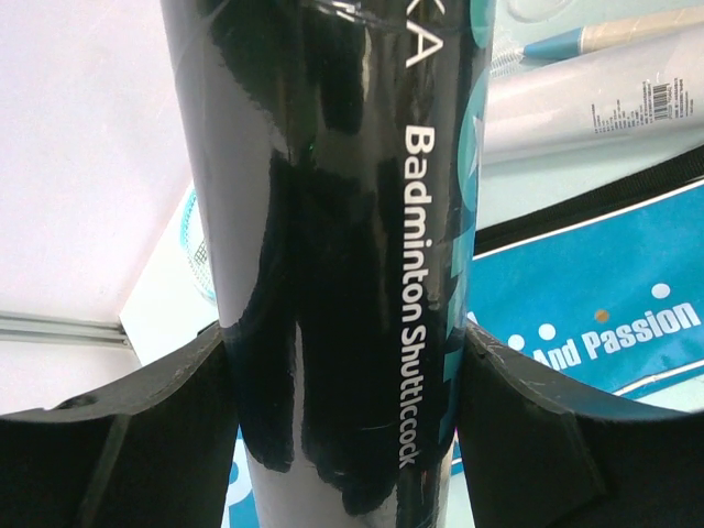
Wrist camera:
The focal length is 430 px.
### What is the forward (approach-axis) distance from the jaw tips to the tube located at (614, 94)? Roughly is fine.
19 centimeters

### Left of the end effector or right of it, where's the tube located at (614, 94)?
right

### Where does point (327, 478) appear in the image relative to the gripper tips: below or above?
below

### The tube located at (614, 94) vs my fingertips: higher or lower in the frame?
higher

